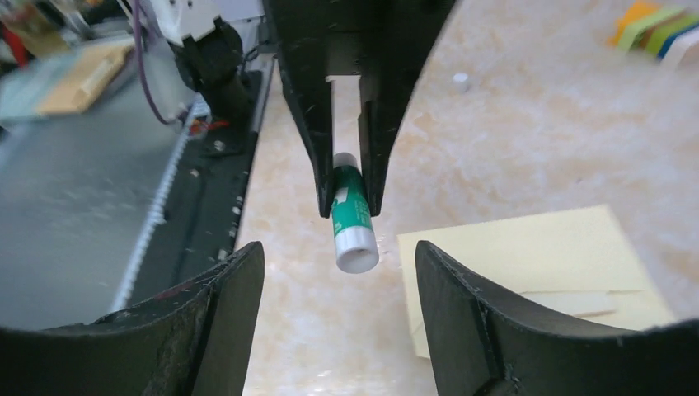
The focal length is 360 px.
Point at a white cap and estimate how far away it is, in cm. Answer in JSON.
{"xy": [462, 82], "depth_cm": 51.2}
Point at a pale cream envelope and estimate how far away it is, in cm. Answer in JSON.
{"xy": [561, 252], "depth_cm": 34.9}
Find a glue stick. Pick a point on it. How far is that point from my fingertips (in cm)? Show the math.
Where the fingertips would meet: at (340, 249), depth ≈ 14.9 cm
Glue stick: at (355, 238), depth ≈ 15.8 cm
Ahead = object depth − fingertip depth = 15.8 − 14.9 = 0.9 cm
Right of the fingertips ≈ 0.7 cm
Down from the fingertips ≈ -0.4 cm
Total distance = √(ahead² + right² + down²) = √(0.9² + 0.7² + (-0.4)²) = 1.2 cm
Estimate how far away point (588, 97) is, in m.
0.463
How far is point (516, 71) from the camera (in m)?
0.517
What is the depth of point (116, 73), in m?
0.721
